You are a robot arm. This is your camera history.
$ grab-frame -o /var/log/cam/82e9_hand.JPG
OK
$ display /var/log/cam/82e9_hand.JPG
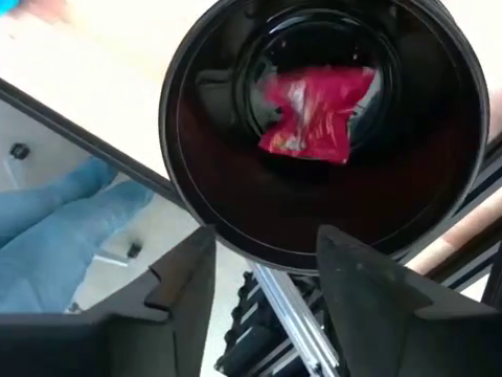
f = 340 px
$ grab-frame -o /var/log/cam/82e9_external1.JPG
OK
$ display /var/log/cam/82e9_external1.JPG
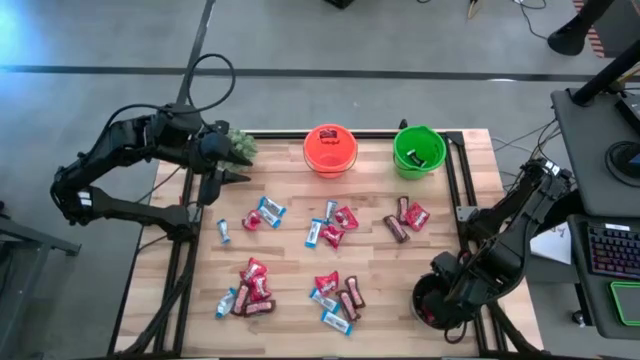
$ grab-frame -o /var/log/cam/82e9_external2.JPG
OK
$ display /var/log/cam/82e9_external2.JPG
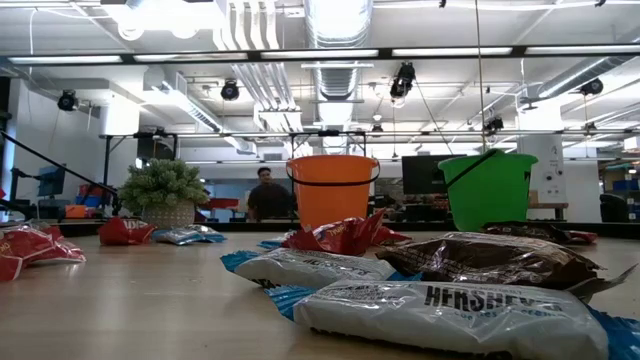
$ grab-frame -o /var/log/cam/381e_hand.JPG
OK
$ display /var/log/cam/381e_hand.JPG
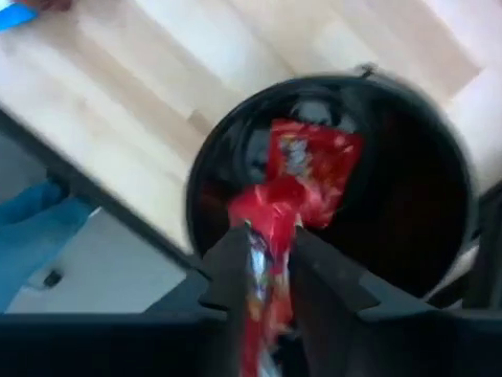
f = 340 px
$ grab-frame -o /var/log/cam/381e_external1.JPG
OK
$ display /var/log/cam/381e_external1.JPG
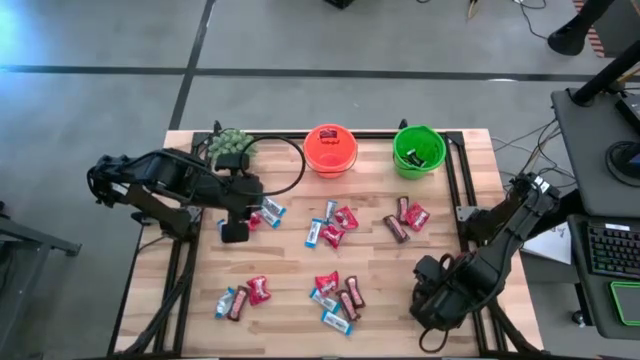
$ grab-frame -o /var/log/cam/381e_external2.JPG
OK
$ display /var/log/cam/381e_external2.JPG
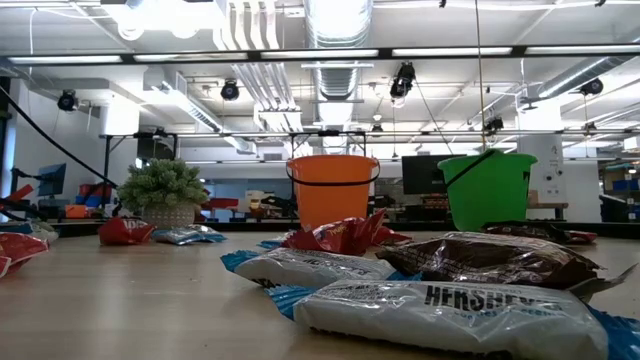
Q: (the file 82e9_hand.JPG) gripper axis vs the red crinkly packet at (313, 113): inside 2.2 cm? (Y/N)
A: N
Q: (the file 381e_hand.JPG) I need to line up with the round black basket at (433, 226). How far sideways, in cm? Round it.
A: 9 cm right
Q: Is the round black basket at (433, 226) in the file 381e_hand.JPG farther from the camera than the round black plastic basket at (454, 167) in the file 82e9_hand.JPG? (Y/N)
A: Y
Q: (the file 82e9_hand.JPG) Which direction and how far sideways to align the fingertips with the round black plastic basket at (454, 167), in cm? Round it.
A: 9 cm right
